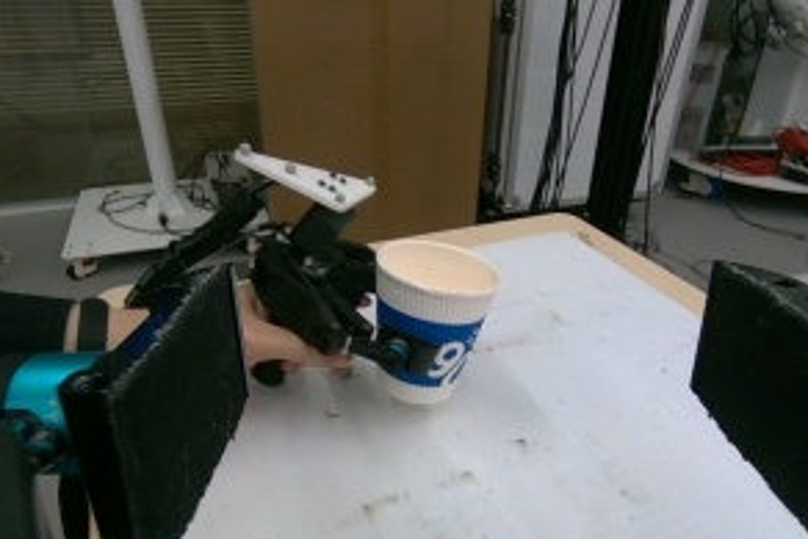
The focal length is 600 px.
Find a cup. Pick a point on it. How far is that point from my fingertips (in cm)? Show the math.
Where the fingertips would meet: pixel (470, 366), depth: about 11.2 cm
Cup: pixel (421, 322), depth: about 37.3 cm
Forward = object depth - fingertip depth = 37.3 - 11.2 = 26.1 cm
Right of the fingertips: about -1.0 cm
Down from the fingertips: about -1.2 cm
Straight-line distance = sqrt(forward^2 + right^2 + down^2) = sqrt(26.1^2 + (-1.0)^2 + (-1.2)^2) = 26.1 cm
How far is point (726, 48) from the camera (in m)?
3.033
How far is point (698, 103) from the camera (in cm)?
303.6
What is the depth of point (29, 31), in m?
1.996
